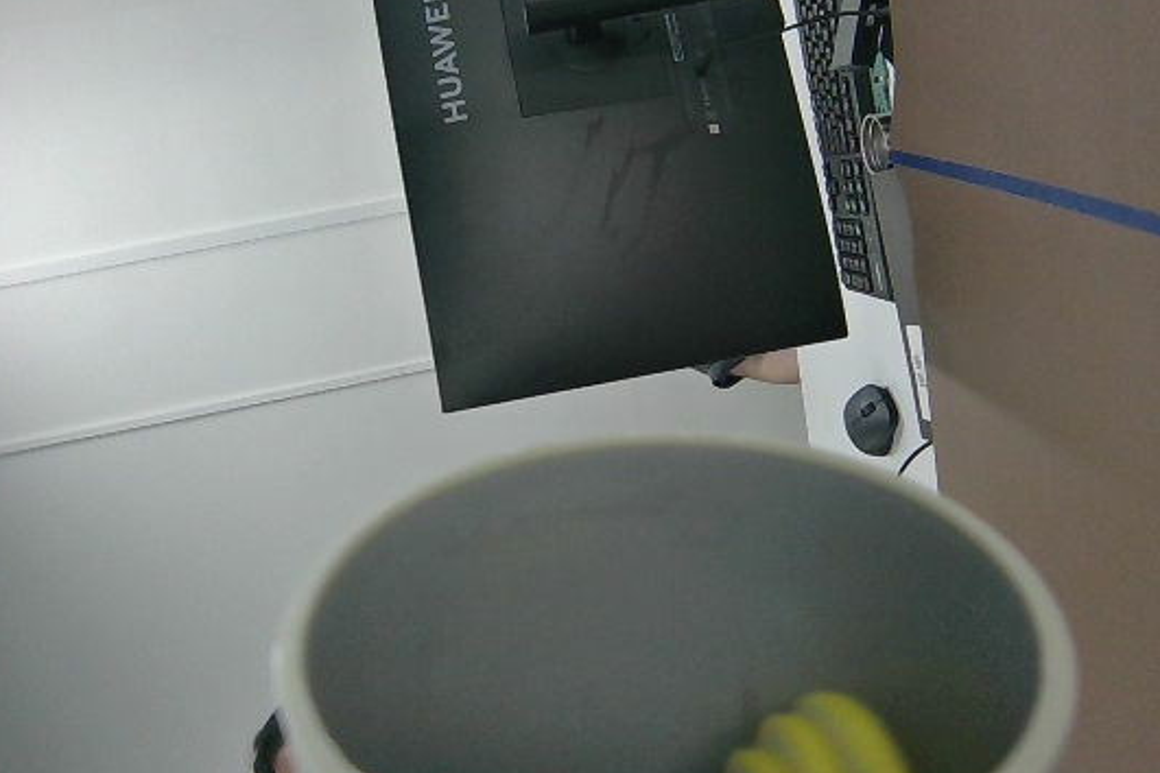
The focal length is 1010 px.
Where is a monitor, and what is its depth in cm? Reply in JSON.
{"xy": [593, 145], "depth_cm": 78.0}
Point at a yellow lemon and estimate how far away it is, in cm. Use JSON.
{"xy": [818, 756], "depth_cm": 15.4}
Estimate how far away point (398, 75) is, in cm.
78.5
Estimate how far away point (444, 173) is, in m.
0.771
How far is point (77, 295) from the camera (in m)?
2.540
